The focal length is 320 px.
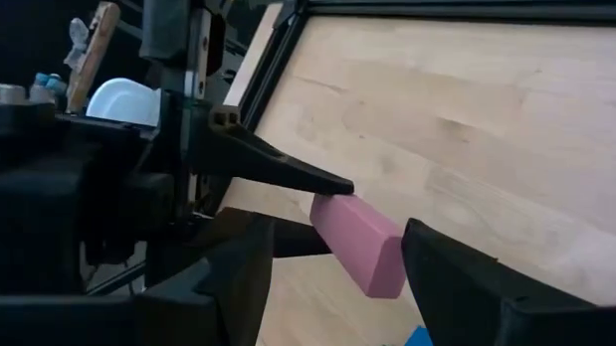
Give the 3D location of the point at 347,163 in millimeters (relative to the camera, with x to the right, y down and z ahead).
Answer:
(55, -13, 443)

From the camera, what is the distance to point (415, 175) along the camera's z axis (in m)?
0.36

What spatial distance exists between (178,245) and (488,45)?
1.190 ft

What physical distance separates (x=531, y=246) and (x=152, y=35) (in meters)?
0.31

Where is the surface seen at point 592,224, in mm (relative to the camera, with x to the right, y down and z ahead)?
(220, 40, 243)

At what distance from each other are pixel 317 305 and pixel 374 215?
318 mm

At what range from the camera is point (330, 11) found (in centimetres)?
54.8

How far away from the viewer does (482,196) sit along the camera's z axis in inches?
12.04

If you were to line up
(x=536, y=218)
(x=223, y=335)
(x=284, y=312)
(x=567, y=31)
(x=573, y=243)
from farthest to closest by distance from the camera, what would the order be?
(x=284, y=312) > (x=567, y=31) > (x=536, y=218) > (x=573, y=243) > (x=223, y=335)

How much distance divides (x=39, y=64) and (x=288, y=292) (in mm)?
3861

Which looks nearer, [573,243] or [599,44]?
[573,243]

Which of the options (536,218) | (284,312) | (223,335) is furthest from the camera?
(284,312)

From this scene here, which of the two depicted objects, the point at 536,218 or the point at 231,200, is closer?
the point at 536,218

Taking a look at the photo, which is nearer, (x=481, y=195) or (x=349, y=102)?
(x=481, y=195)

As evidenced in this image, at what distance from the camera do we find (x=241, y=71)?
769 millimetres

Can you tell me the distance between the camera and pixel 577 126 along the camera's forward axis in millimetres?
266

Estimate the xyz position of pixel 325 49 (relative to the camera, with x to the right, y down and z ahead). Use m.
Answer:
(0.031, -0.213, 0.551)

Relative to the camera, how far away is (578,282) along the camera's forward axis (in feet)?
0.79

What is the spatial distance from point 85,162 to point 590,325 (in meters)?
0.13

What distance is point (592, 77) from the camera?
0.27 meters

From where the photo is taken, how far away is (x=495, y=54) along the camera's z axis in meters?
0.33

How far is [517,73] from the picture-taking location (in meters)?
0.31

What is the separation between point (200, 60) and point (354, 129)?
0.33m
